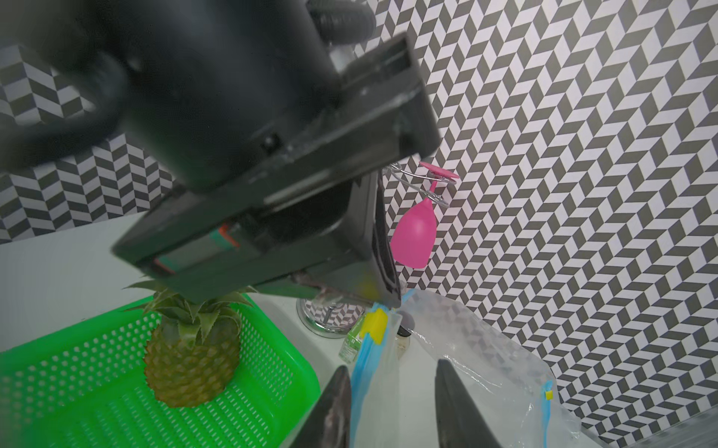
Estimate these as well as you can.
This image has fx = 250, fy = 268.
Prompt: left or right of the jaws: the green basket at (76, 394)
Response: That's left.

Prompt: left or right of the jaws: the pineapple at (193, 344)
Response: That's left.

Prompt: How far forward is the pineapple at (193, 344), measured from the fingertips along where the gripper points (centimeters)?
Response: Approx. 12.5cm.

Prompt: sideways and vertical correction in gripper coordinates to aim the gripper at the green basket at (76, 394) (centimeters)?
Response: You'd move 34.7cm left and 19.6cm down.

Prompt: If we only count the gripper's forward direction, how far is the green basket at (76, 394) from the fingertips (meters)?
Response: That'd be 0.116m.

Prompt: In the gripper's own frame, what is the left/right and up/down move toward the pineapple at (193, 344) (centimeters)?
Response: It's 19.6cm left and 13.1cm down.

